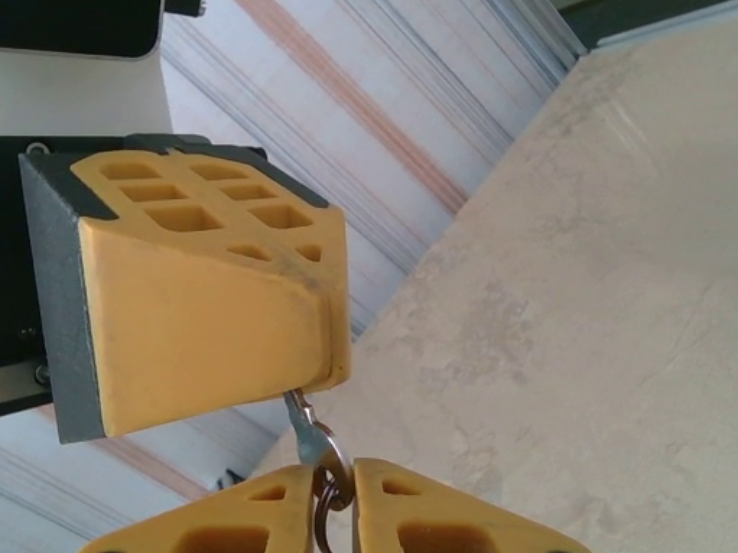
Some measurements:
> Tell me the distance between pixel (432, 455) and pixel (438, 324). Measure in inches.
6.3 inches.
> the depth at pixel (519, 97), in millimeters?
795 millimeters.
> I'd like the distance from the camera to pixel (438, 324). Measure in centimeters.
59.8 centimeters.
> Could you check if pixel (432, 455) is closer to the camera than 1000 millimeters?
Yes.
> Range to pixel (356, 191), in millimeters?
742 millimeters.
